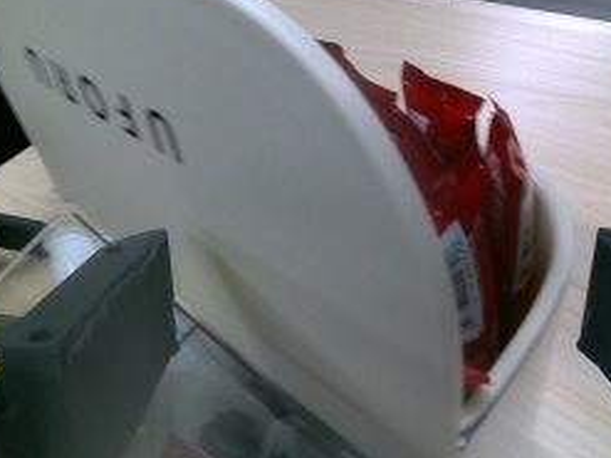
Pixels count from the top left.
the cream back panel located at <216, 177> depth (cm): 8.9
farther from viewpoint point <174, 40> vs point <60, 33>: point <60, 33>
the red packets located at <463, 189> depth (from camera) (cm): 10.7
point <508, 181> range from camera (cm): 10.7
point <226, 189> z distance from camera (cm): 9.0
